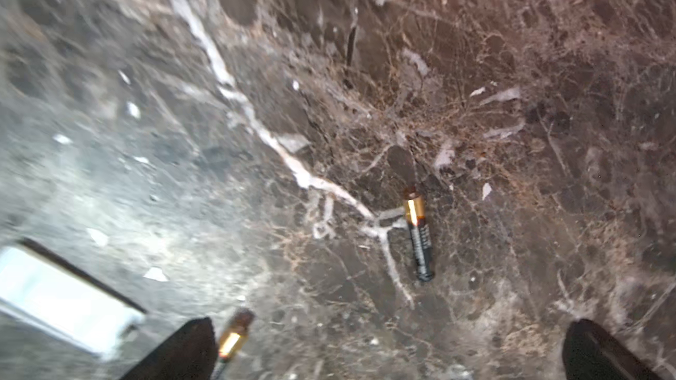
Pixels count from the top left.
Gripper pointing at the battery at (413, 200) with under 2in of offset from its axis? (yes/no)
Yes
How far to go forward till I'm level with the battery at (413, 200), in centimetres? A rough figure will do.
9cm
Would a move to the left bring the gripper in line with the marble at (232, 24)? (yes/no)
Yes
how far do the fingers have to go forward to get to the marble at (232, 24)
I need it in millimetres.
93mm
